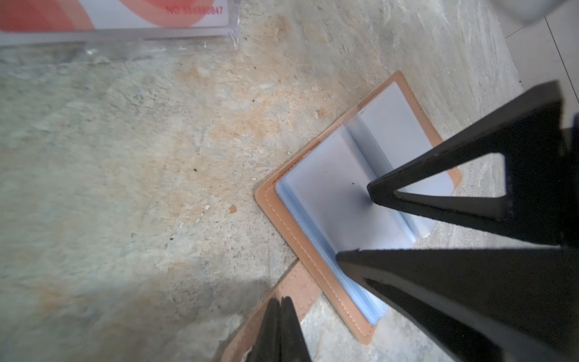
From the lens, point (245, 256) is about 93 mm away.
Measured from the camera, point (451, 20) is 273 mm away.
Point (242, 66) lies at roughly 112 mm from the camera.
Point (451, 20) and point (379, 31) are 184 mm apart.
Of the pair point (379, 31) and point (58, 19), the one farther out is point (379, 31).
